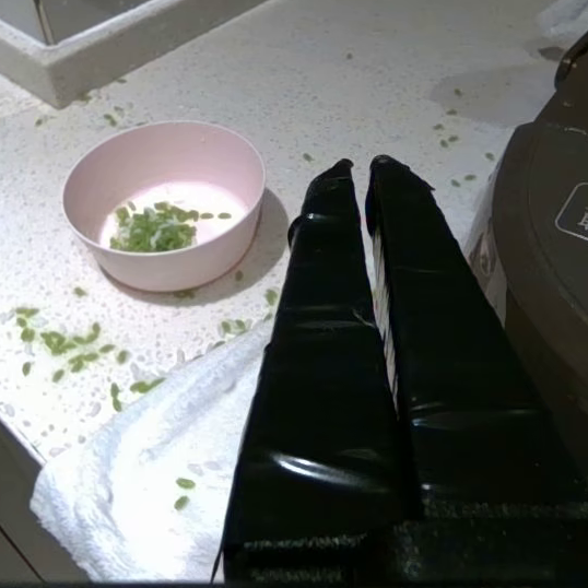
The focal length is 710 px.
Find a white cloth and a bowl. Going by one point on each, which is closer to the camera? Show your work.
White cloth: pixel (107, 493), depth ≈ 31.4 cm
Bowl: pixel (179, 162), depth ≈ 46.0 cm
Compare the depths: 31.4 < 46.0
Closer: white cloth
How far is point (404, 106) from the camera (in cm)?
53.4
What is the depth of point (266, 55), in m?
0.59
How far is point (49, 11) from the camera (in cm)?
51.4
